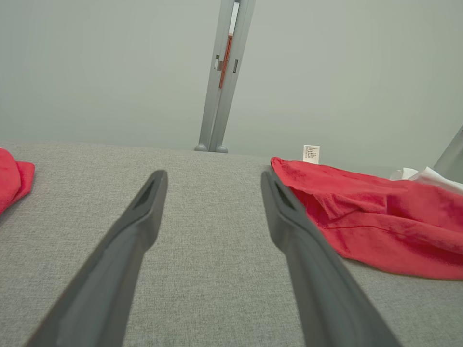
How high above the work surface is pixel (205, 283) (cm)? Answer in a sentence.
It's 0.0 cm up.

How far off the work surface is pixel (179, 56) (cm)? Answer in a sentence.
It's 10.8 cm up.

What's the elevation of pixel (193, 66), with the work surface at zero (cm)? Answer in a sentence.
It's 8.9 cm up.

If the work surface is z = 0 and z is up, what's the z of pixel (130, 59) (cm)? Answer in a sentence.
It's 8.7 cm up.

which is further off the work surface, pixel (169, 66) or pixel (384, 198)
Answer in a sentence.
Pixel (169, 66) is higher.

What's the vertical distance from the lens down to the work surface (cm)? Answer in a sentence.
The camera is at 18.9 cm.

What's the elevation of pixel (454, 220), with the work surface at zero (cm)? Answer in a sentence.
It's 3.1 cm up.

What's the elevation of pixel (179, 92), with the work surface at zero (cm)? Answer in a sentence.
It's 1.5 cm up.

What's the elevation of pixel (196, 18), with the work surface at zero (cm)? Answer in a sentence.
Its height is 19.9 cm.

